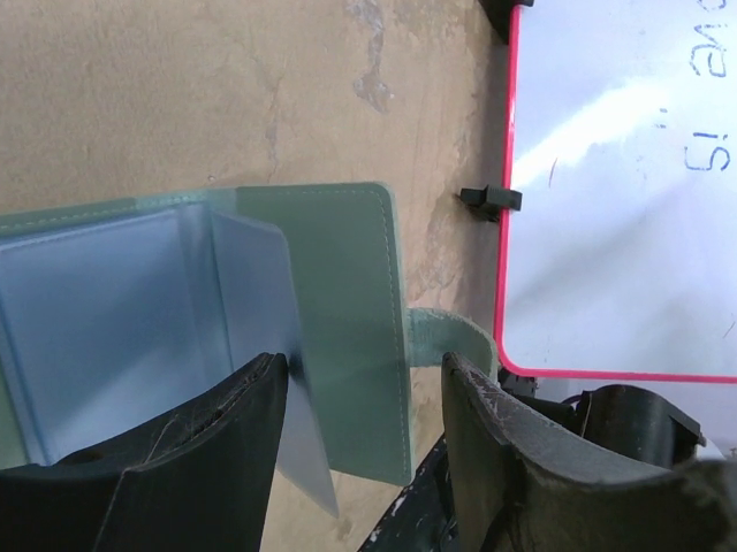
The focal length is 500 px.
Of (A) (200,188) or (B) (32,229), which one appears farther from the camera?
(A) (200,188)

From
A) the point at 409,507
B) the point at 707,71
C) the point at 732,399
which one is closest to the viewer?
the point at 409,507

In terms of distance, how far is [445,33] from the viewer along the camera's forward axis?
1.068 ft

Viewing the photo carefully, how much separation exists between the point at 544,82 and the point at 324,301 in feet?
0.961

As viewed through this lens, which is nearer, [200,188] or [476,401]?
[476,401]

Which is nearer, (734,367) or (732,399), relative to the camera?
(734,367)

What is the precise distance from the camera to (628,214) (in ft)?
1.233

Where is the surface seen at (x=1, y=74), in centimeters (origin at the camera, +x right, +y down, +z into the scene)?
(-9.5, -5.2, 13.2)

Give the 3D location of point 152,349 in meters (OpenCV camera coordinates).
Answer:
(-0.074, 0.025, 0.172)

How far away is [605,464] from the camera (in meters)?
0.068

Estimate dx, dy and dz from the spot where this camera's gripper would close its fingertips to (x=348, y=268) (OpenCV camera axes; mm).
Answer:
(-5, -29, 11)

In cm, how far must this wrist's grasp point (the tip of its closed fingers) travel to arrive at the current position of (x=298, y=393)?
2.6

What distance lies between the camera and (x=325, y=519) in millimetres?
257

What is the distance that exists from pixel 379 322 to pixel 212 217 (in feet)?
0.240

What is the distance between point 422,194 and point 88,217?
205 millimetres

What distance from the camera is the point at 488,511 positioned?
8.2 centimetres

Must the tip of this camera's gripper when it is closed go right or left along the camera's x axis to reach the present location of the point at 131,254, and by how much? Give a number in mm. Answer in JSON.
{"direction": "left", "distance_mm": 75}

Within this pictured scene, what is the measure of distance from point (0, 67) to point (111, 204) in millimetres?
43

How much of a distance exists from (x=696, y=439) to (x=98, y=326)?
1.296ft

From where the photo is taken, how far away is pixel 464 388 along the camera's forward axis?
11.0cm

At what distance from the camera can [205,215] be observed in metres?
0.184

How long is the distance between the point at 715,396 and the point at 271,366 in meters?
0.646

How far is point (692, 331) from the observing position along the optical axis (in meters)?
0.381

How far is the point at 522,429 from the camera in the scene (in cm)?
8.6

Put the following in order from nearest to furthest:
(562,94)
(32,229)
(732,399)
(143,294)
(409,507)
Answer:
(32,229), (143,294), (409,507), (562,94), (732,399)

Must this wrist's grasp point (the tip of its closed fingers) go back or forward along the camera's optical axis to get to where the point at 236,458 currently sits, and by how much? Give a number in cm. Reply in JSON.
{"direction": "back", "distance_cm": 5.1}

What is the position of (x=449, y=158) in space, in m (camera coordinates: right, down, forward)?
(0.057, -0.082, 0.345)
